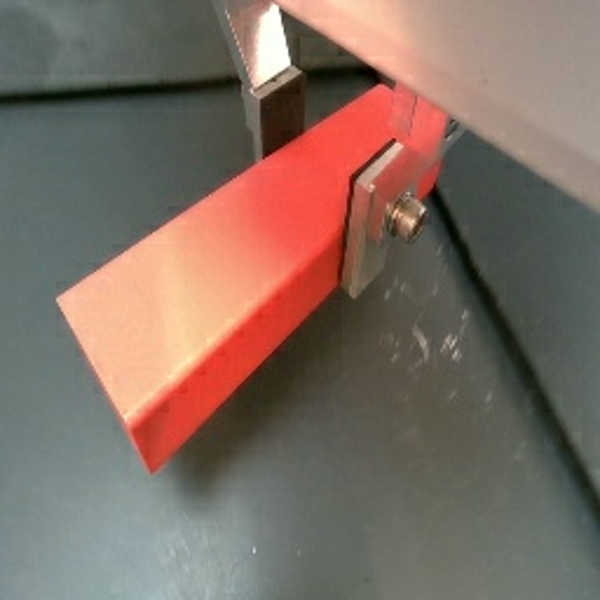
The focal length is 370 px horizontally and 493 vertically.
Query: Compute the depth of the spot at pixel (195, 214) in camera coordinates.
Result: 11.6 cm.
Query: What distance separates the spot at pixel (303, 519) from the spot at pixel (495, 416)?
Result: It comes to 9.3 cm.
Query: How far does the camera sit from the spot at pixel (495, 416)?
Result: I'd estimate 16.3 cm.
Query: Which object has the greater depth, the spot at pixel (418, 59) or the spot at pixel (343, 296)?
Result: The more distant is the spot at pixel (343, 296).
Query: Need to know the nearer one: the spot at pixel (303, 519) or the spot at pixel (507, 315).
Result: The spot at pixel (303, 519) is nearer the lens.
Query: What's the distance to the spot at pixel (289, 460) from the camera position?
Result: I'd say 14.7 cm.
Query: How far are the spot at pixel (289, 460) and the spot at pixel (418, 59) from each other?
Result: They're about 11.8 cm apart.
